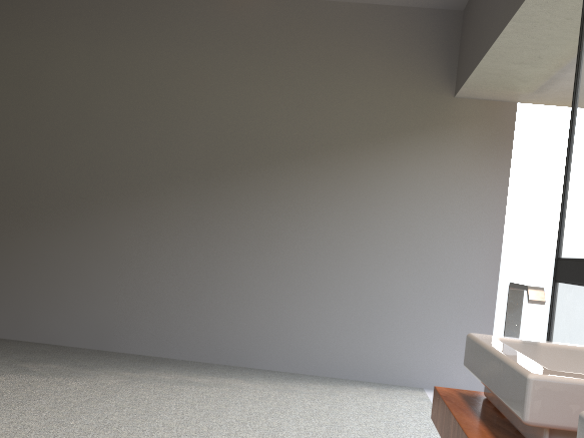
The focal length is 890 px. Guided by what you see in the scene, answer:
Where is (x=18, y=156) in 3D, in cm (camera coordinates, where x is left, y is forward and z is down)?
(228, 732, -52)

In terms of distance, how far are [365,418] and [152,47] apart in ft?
11.7

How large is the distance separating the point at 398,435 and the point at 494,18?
251 cm

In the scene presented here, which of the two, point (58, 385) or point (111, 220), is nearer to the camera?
point (58, 385)

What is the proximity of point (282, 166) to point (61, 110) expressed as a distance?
190 centimetres

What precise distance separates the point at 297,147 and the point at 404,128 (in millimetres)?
863

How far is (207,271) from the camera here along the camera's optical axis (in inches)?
283

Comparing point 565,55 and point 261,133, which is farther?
point 261,133

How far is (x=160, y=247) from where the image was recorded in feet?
23.7

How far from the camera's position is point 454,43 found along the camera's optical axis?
7.14 metres

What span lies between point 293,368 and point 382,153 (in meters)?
1.86

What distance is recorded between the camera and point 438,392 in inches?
85.4

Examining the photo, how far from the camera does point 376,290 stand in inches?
280

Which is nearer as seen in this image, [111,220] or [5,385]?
[5,385]

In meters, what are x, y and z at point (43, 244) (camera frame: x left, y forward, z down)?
(2.06, 7.28, 0.21)

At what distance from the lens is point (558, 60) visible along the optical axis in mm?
5558

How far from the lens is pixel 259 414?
207 inches

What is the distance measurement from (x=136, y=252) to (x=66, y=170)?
0.89 m

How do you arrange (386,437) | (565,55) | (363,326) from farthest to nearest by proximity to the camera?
1. (363,326)
2. (565,55)
3. (386,437)

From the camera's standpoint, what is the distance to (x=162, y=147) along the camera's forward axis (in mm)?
7248

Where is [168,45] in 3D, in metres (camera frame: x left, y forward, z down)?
(1.01, 7.28, -1.41)

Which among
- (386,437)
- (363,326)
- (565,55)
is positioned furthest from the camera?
(363,326)

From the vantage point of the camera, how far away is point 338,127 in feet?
23.5
